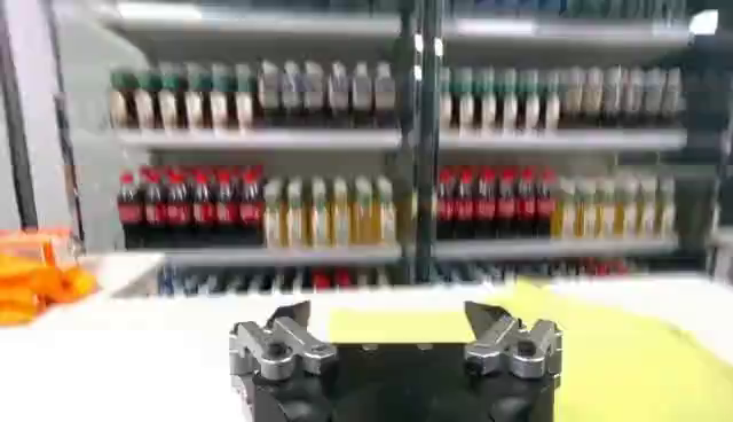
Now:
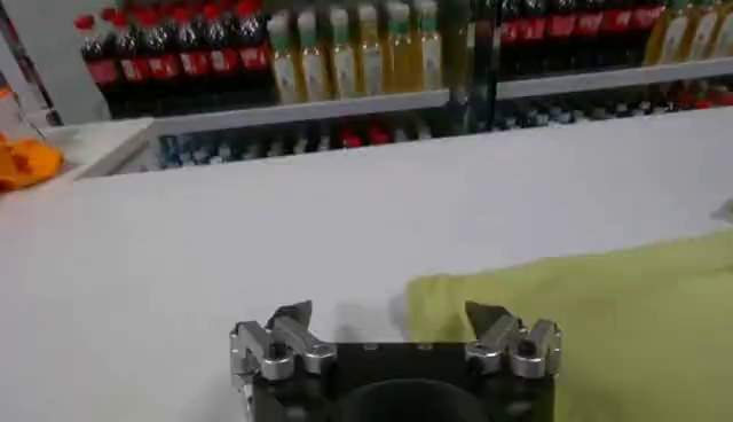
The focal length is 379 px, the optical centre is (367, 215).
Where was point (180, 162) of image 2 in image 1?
[171, 288]
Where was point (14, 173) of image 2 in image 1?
[60, 292]
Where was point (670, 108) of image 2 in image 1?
[581, 273]
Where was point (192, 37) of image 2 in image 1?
[206, 193]
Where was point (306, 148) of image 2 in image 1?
[282, 286]
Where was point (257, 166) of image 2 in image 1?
[239, 300]
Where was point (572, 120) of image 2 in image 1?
[502, 278]
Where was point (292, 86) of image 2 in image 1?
[277, 236]
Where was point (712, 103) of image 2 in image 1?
[609, 273]
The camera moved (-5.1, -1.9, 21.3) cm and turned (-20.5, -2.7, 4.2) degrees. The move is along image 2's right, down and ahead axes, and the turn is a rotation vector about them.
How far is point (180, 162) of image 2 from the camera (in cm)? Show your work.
Match in image 1: (171, 288)
Lens distortion: small
Corrected for the turn = (171, 288) rotated by (20.5, 2.7, -4.2) degrees = (196, 164)
Disparity in x = 196 - 180 = 16 px
Pixels from centre = 196 - 367 = -171 px
Depth = (focal length * move right - pixels from centre * move ahead) / disparity = (379 * (-5.1) - (-171) * 21.3) / 16 = (-1932.9 - (-3642.3)) / 16 = 1709.4 / 16 = 106.8 cm
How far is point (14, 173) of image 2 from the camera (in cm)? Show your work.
Match in image 1: (60, 292)
Lens distortion: small
Corrected for the turn = (60, 292) rotated by (20.5, 2.7, -4.2) degrees = (95, 175)
Disparity in x = 95 - 14 = 81 px
Pixels from centre = 95 - 367 = -272 px
Depth = (focal length * move right - pixels from centre * move ahead) / disparity = (379 * (-5.1) - (-272) * 21.3) / 81 = (-1932.9 - (-5793.6)) / 81 = 3860.7 / 81 = 47.7 cm
